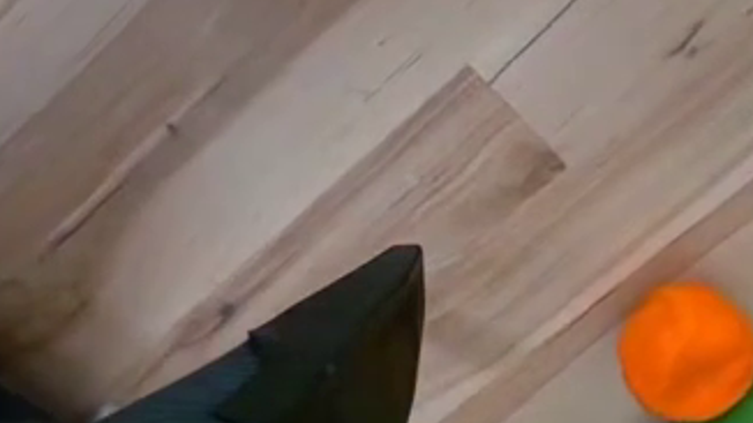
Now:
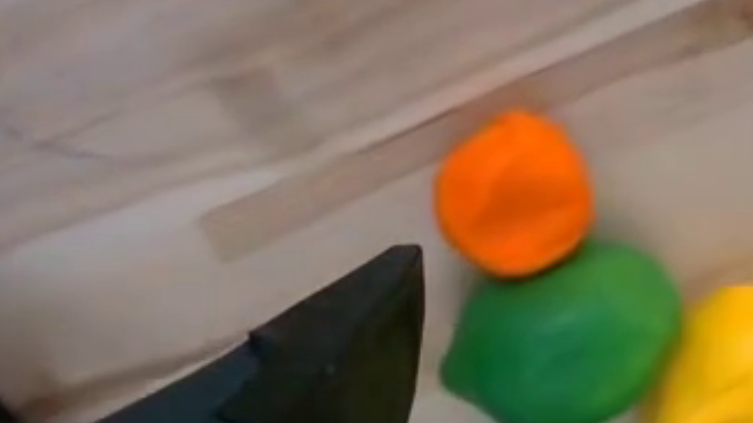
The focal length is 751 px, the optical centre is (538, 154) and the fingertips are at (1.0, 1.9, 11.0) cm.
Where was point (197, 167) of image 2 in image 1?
[423, 393]
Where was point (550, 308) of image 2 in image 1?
out of view
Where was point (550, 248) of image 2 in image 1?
[734, 387]
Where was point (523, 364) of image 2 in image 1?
out of view
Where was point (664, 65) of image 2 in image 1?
out of view
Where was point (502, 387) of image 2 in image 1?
out of view
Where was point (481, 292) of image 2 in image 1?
out of view
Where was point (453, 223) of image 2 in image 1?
[641, 385]
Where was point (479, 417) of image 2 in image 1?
out of view
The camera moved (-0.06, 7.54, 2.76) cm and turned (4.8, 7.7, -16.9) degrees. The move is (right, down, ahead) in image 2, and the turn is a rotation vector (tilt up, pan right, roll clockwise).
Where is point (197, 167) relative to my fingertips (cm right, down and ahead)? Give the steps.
Same point in image 1: (423, 393)
Lens distortion: small
Without the rotation = (423, 393) rotated by (-4.8, -7.7, 16.9) degrees = (234, 411)
Parallax in y = 411 − 167 = 244 px
Pixels from centre = 411 − 154 = 257 px
Depth = (focal length × move down − pixels from centre × move ahead) / parallax = (751 × 7.54 − 257 × 2.76) / 244 = (5662.54 − 709.32) / 244 = 4953.22 / 244 = 20.3 cm
Right of the camera = (x − centre x) × depth / focal length = (197 − 538) × 20.3 / 751 = -9.2 cm
Down from the camera = (y − centre y) × depth / focal length = (167 − 154) × 20.3 / 751 = 0.4 cm
Offset = (right, down, depth) − fingertips = (-9.2, 0.4, 20.3) − (1.0, 1.9, 11.0) = (-10.2, -1.5, 9.3) cm
Between the fingers? no
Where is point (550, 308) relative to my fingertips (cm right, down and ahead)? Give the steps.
Same point in image 1: out of view, so can't triangulate
Estimated depth ≈ 19.2 cm
Right of the camera = (x − centre x) × depth / focal length = (550 − 538) × 19.2 / 751 = 0.3 cm
Down from the camera = (y − centre y) × depth / focal length = (308 − 154) × 19.2 / 751 = 3.9 cm
Offset = (right, down, depth) − fingertips = (0.3, 3.9, 19.2) − (1.0, 1.9, 11.0) = (-0.7, 2.0, 8.2) cm
Between the fingers? no
